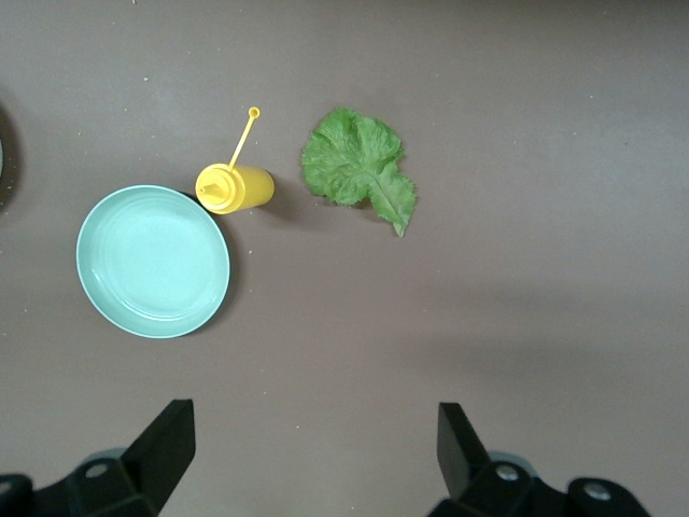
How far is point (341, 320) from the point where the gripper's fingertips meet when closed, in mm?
395

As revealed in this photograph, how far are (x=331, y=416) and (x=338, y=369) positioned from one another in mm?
71

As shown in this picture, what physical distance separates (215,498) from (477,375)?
0.42 meters

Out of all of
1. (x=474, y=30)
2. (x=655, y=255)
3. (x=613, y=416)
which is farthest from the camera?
(x=613, y=416)

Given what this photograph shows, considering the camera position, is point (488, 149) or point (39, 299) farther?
point (39, 299)

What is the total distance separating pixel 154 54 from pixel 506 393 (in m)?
0.63

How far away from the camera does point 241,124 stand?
518 millimetres

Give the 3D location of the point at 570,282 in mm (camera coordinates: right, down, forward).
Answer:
(289, 29, 538)

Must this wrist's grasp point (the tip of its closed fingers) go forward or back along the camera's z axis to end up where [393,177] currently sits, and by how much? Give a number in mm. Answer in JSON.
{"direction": "forward", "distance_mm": 352}

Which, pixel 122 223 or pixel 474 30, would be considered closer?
pixel 474 30

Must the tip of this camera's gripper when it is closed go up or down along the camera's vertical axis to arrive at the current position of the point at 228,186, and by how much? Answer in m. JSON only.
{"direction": "up", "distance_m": 0.127}

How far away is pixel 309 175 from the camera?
20.39 inches

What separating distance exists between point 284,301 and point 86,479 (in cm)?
45.6

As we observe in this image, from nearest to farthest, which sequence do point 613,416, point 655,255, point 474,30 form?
point 474,30
point 655,255
point 613,416

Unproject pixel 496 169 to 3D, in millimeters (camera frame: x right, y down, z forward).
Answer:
(186, -113, 517)

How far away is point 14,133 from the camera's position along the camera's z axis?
20.86 inches

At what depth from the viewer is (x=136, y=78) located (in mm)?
512

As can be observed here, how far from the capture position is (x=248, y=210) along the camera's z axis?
0.54 metres

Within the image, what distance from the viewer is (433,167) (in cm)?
52.0

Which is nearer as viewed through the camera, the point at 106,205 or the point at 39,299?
the point at 106,205

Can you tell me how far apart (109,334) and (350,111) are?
444mm

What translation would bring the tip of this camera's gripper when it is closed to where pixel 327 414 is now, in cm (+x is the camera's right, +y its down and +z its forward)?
(-1.7, 15.6, 42.0)

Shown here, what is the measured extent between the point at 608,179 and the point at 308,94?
387 mm

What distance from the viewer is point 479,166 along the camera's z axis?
1.696 feet

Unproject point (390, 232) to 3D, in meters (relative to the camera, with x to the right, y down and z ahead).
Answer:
(0.055, -0.036, 0.536)

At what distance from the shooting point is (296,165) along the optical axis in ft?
1.72

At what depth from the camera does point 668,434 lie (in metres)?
0.57
